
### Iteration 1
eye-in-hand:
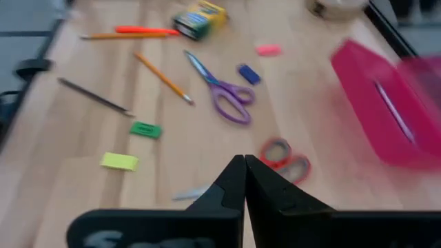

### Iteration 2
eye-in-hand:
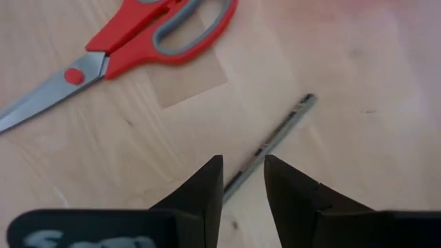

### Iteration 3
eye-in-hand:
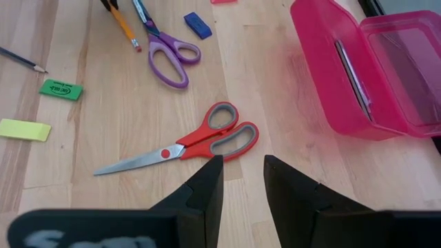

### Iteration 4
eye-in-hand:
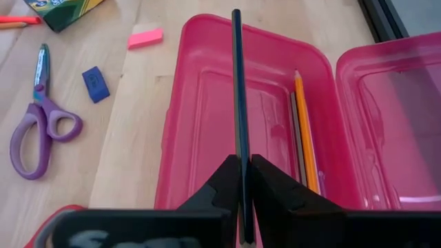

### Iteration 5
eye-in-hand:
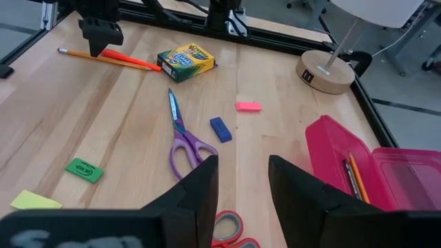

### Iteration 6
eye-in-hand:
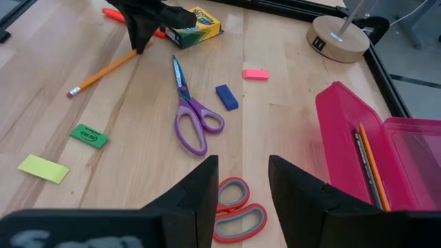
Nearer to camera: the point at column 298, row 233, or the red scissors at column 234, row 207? the point at column 298, row 233
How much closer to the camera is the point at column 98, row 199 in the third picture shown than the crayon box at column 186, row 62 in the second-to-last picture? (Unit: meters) 0.224 m
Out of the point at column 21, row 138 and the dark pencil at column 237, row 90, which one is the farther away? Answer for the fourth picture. the point at column 21, row 138
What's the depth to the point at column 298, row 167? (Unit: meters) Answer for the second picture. 0.156 m
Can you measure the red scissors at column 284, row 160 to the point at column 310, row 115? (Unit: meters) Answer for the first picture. 0.104 m
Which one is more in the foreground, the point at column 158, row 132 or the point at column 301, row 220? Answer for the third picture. the point at column 301, row 220
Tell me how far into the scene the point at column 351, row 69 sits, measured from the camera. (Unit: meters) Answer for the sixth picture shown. 0.493 m
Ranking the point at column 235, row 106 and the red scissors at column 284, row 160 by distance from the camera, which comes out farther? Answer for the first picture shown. the point at column 235, row 106
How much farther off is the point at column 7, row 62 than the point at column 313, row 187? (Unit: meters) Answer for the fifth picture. 0.324 m
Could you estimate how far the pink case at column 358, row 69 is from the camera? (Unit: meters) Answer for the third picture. 0.350 m
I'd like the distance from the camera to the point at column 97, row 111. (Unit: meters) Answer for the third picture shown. 0.273 m
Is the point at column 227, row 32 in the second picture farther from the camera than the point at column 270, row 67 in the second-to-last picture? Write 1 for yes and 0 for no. 0
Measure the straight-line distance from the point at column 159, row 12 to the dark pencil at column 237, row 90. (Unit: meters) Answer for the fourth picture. 0.262 m
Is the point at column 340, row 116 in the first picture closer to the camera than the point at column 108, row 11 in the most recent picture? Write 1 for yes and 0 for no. 1
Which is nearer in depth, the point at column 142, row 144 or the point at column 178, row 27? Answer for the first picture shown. the point at column 142, row 144
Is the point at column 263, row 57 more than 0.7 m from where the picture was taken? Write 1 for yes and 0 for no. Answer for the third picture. 0
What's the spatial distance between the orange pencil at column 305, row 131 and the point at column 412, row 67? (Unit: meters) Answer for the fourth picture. 0.117 m
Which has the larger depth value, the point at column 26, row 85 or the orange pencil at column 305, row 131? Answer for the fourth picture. the point at column 26, row 85
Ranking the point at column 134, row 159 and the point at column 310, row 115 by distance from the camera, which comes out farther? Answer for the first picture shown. the point at column 310, row 115
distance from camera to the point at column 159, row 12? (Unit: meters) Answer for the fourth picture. 0.321 m
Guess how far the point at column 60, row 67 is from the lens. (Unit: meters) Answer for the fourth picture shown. 0.295 m
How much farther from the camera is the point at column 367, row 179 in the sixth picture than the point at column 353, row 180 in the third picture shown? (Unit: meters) 0.043 m
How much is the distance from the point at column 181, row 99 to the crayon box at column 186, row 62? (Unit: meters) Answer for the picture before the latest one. 0.089 m
